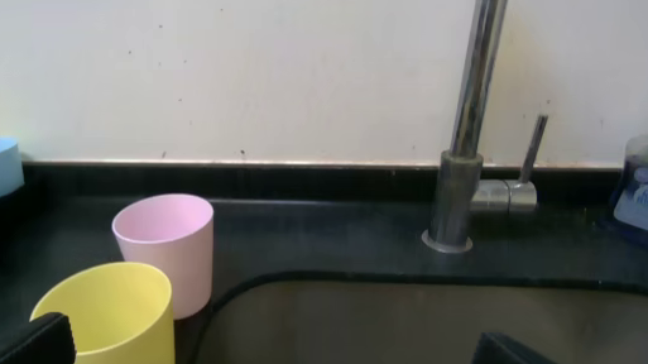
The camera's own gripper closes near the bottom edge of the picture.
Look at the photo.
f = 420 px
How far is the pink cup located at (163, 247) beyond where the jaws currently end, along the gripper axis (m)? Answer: 0.171 m
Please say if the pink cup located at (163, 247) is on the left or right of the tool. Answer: Left
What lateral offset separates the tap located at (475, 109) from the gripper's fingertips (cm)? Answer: Right: 16.7 cm
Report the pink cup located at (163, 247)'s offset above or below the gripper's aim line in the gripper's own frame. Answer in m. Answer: Down: 0.092 m
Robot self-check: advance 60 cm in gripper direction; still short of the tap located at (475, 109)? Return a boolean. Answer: False
